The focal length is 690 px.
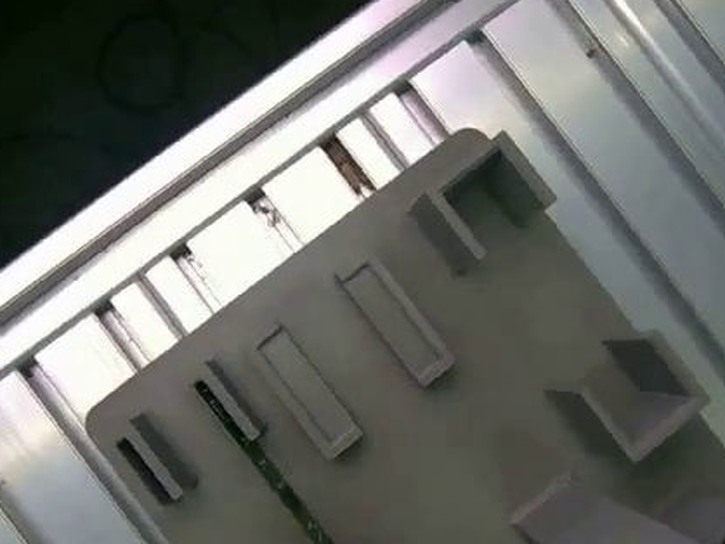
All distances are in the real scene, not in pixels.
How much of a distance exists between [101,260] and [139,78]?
0.929 m

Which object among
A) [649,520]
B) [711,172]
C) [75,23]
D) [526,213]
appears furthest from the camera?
[75,23]

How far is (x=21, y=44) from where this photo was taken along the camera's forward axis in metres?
1.123

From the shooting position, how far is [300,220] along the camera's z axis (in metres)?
0.295

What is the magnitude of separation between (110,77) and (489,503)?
3.447ft

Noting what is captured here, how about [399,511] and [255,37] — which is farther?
[255,37]

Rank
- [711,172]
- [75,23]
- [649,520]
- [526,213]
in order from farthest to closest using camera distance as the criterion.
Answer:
[75,23] > [711,172] > [526,213] > [649,520]

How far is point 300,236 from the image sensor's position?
0.294m

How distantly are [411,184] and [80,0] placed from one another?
105.7 cm

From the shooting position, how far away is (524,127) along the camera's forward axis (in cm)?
30.7

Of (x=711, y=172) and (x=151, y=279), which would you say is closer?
(x=151, y=279)

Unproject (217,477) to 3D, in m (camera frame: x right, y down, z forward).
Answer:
(-0.059, 0.084, 0.274)

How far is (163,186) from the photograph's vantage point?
291 mm

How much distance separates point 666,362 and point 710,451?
66 mm

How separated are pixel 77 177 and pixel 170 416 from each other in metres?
0.937

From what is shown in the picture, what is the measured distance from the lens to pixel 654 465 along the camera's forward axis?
28.8cm

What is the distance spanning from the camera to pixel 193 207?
11.54 inches

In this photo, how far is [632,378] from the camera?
0.947 feet

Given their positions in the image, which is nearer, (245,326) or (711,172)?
(245,326)

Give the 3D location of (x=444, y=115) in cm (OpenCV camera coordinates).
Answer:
(3.5, -6.7, 30.4)

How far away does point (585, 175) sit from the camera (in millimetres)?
308

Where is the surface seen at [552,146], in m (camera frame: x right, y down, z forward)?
(0.083, -0.055, 0.308)

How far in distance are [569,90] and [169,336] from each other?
0.204m
